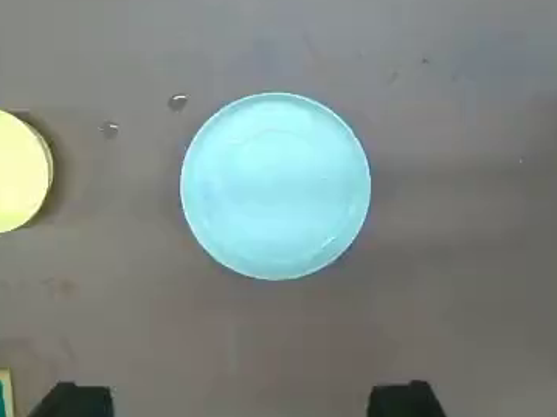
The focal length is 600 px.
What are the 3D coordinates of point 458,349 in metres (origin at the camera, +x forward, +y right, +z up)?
(0.635, 0.191, -0.150)

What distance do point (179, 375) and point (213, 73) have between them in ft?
1.047

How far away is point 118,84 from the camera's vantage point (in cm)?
58.2

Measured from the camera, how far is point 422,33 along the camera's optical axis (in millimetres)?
569

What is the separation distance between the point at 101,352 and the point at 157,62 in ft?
1.013

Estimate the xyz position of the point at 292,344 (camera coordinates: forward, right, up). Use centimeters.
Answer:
(63.5, 1.5, -14.4)

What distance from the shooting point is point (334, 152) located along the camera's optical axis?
0.591 meters

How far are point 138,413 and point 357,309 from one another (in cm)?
26.3

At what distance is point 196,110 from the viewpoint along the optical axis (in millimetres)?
586

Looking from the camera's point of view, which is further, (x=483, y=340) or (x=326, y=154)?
(x=483, y=340)

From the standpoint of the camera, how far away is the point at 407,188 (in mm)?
600

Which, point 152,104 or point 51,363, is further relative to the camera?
point 51,363

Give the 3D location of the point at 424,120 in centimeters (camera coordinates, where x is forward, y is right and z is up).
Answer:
(58.6, 14.3, 8.7)

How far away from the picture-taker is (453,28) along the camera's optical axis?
22.37 inches

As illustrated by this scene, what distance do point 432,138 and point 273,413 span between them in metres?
0.336

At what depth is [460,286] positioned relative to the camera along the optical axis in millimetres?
621

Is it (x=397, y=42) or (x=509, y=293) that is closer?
(x=397, y=42)

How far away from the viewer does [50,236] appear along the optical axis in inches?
24.14

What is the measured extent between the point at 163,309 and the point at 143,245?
0.233 ft

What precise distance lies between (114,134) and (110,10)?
0.118m

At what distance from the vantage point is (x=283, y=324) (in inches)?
24.82
